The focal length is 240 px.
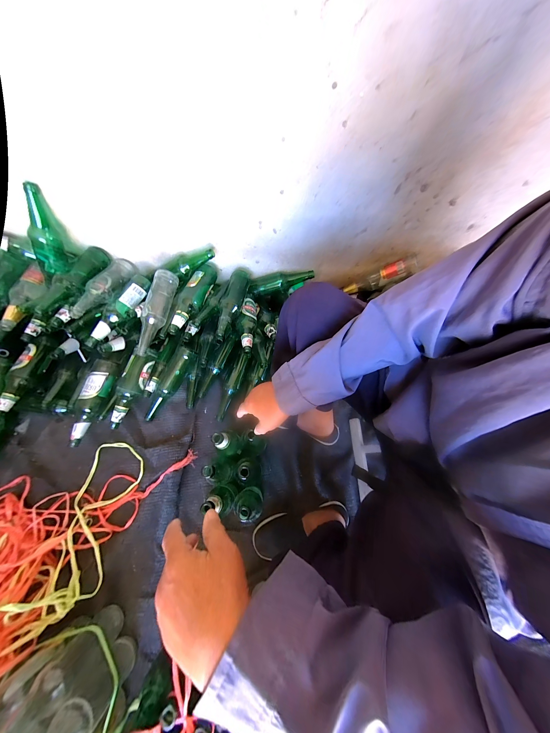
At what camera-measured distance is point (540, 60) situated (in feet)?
1.352

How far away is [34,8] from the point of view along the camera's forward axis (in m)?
0.442

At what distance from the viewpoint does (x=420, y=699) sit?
17.8 centimetres

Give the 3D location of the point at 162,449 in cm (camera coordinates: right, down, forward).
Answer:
(-33.3, 24.7, 69.7)

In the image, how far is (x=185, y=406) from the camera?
2.547ft

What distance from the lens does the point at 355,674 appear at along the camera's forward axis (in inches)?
6.90

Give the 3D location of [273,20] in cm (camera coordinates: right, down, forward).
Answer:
(-0.2, -54.7, 37.3)

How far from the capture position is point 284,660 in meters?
0.176

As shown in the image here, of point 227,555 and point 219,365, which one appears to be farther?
point 219,365

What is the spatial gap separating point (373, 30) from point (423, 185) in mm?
310

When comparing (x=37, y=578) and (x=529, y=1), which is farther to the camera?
(x=37, y=578)

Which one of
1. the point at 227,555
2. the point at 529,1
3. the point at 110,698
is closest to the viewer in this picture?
the point at 227,555

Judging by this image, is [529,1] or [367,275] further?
[367,275]

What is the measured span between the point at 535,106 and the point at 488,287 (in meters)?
0.595

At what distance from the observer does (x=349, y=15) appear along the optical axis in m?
0.365

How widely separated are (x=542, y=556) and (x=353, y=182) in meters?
0.717

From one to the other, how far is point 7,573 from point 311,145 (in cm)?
122.5

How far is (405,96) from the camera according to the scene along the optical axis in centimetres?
44.6

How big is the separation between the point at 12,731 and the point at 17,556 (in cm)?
31.3

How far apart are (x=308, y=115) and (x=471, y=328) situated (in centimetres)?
52.7

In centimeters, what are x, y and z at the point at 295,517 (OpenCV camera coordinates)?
(5.8, 42.9, 66.9)

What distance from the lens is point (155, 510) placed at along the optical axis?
64.4 centimetres

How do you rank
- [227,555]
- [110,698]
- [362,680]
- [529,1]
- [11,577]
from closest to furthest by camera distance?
[362,680]
[227,555]
[529,1]
[110,698]
[11,577]
